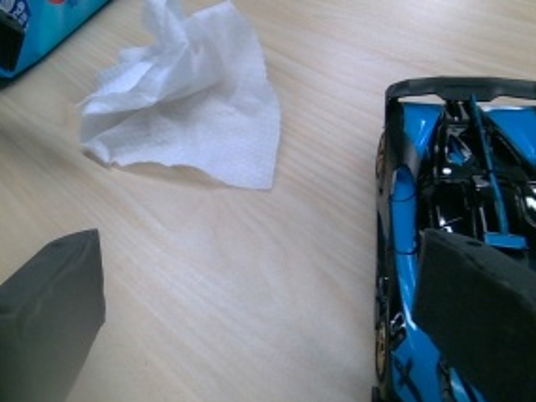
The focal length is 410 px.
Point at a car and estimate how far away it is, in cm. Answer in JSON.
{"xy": [474, 176], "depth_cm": 14.5}
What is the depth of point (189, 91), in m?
0.229
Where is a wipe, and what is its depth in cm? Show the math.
Pixel: (180, 108)
Edges: (100, 72), (275, 101)
Size in the image = √((275 - 100)² + (101 - 72)²) = 177 px
Actual size ≈ 9.9 cm
Depth = focal length × actual size / size in the image = 410 × 9.9 / 177 = 22.9 cm
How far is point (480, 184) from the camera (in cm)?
14.2
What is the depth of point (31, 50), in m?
0.285
